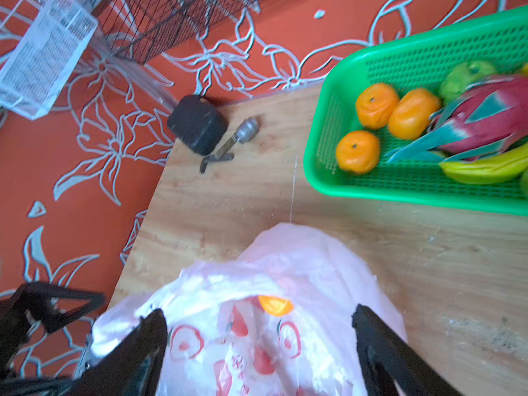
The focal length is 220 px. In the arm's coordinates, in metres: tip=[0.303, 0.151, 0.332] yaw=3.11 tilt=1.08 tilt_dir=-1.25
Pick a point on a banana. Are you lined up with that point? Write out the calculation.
Banana: at (500, 164)
Spot straight below the gripper: (373, 320)
Offset right in the picture ≈ 0.195 m
Offset up in the picture ≈ 0.164 m
Picture right, in the arm's axes = (cos(yaw), sin(yaw)) = (cos(3.11), sin(3.11)) = (-1.000, 0.032)
Picture up, in the arm's axes = (-sin(yaw), cos(yaw)) = (-0.032, -1.000)
Move = offset right × picture right + offset up × picture up = 0.195 × (-1.000, 0.032) + 0.164 × (-0.032, -1.000) = (-0.200, -0.158) m
New position = tip + move = (0.303, 0.151) + (-0.200, -0.158) = (0.103, -0.007) m
Distance to move = √((-0.200)² + (-0.158)²) = 0.255 m
Lined up (within 0.02 m)? 0.255 ≥ 0.02, so no
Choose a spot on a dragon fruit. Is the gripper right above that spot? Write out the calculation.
Dragon fruit: at (500, 110)
Spot straight below the gripper: (373, 320)
Offset right in the picture ≈ 0.197 m
Offset up in the picture ≈ 0.199 m
Picture right, in the arm's axes = (cos(yaw), sin(yaw)) = (cos(3.11), sin(3.11)) = (-1.000, 0.032)
Picture up, in the arm's axes = (-sin(yaw), cos(yaw)) = (-0.032, -1.000)
Move = offset right × picture right + offset up × picture up = 0.197 × (-1.000, 0.032) + 0.199 × (-0.032, -1.000) = (-0.203, -0.193) m
New position = tip + move = (0.303, 0.151) + (-0.203, -0.193) = (0.100, -0.042) m
Distance to move = √((-0.203)² + (-0.193)²) = 0.280 m
Lined up (within 0.02 m)? 0.280 ≥ 0.02, so no
